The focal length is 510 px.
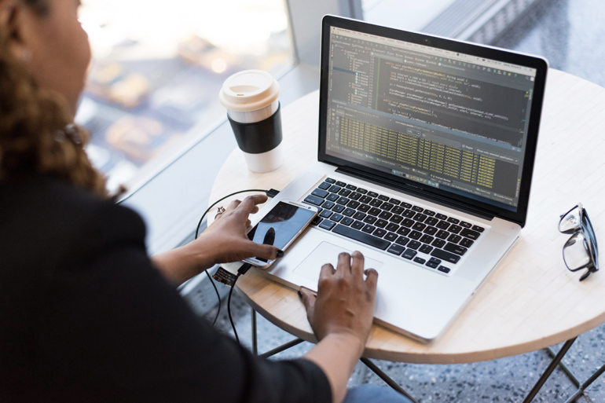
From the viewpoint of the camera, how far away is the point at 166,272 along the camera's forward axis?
0.93 metres

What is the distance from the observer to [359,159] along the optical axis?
3.56ft

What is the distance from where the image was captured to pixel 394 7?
238cm

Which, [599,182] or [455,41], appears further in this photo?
[599,182]

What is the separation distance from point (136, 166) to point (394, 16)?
53.3 inches

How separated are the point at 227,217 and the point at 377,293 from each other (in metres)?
0.33

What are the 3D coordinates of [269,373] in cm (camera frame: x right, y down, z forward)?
(-4, 20, 60)

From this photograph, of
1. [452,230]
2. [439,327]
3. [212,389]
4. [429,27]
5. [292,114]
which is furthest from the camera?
[429,27]

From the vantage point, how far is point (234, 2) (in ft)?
6.51

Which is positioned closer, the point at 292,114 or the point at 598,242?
the point at 598,242

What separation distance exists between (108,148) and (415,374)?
48.3 inches

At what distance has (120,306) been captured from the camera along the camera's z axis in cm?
50

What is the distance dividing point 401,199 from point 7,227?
716 millimetres

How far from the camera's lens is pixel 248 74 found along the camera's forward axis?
114cm

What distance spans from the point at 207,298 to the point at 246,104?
0.92 meters

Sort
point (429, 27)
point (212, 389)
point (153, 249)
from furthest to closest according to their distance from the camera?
point (429, 27) → point (153, 249) → point (212, 389)

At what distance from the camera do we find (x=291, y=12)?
78.0 inches

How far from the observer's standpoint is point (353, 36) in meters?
0.97

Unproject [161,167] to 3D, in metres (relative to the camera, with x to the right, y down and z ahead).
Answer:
(-0.51, -0.12, 1.86)

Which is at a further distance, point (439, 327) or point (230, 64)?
point (230, 64)

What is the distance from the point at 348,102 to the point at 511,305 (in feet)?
1.60

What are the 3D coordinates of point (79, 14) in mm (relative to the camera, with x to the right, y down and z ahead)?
(-282, -237, 650)

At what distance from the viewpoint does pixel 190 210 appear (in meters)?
1.80
